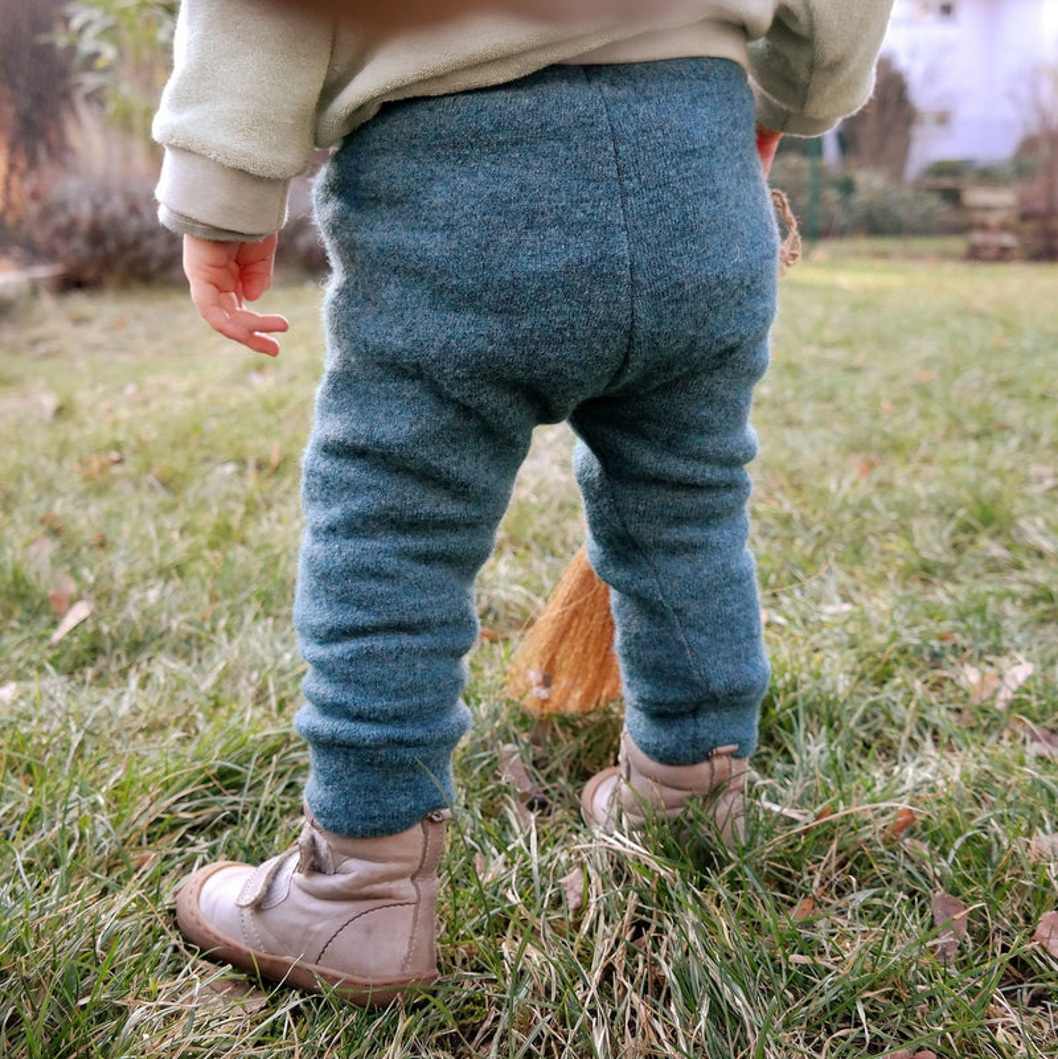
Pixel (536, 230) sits 71.2cm from the camera.
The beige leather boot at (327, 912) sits 80.6cm from the camera.
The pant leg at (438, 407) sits 73.9cm from the camera.
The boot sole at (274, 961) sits 81.3cm from the camera.
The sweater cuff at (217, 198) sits 71.6cm from the camera.
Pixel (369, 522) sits 75.5cm from the camera.
